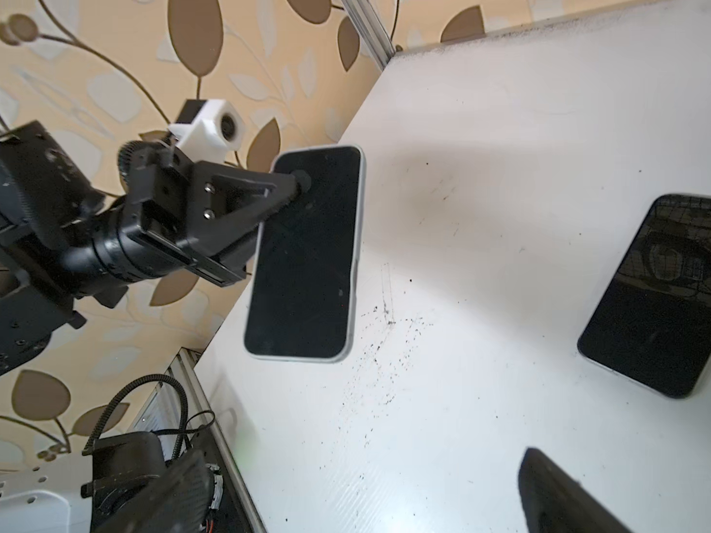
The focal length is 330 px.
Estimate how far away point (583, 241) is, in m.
0.302
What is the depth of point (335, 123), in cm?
72.2
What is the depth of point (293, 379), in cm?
44.4
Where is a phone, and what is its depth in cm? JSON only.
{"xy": [300, 316], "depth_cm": 20.9}
